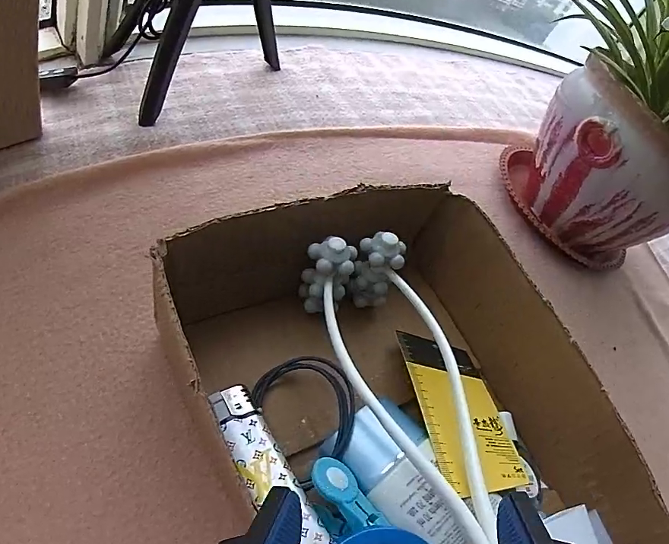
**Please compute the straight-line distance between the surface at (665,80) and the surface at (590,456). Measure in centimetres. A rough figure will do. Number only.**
28

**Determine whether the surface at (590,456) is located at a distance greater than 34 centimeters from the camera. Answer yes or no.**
No

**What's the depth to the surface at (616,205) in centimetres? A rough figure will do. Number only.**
30

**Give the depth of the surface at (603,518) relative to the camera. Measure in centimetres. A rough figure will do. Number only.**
20

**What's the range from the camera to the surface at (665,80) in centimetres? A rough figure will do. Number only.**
26

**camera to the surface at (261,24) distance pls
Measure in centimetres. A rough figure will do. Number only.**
36

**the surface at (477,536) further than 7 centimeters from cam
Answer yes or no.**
Yes

